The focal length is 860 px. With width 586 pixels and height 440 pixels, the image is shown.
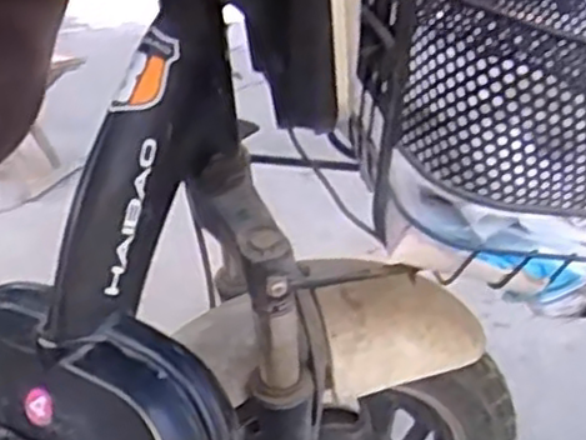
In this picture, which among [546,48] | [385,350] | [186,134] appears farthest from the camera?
[385,350]

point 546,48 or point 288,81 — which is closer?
point 546,48

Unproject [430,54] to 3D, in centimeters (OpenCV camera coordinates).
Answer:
(7.5, -9.0, 46.2)

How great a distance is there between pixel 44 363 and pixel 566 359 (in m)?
1.12

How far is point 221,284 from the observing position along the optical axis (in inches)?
27.70

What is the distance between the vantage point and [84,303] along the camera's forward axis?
1.612ft

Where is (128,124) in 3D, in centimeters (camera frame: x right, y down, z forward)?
(-9.2, -5.4, 48.6)

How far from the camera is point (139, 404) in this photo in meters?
0.47

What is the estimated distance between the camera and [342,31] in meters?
0.48

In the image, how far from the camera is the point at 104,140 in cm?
48.7

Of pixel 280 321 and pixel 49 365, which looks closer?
pixel 49 365

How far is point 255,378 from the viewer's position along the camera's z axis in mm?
606

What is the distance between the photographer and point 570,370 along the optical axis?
4.667 feet

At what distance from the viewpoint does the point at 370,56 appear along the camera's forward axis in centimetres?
54.4

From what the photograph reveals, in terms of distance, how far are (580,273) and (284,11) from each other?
264mm

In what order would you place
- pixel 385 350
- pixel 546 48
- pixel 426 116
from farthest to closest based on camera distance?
pixel 385 350 → pixel 426 116 → pixel 546 48

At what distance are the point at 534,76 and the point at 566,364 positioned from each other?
1.09 meters

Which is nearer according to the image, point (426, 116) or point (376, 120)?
point (426, 116)

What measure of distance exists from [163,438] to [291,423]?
6.29 inches

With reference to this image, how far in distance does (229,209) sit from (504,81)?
0.20 metres

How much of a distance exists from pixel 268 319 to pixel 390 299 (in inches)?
4.51

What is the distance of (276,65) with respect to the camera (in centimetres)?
49.5

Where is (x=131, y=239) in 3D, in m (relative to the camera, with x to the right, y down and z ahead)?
(-0.091, 0.011, 0.495)
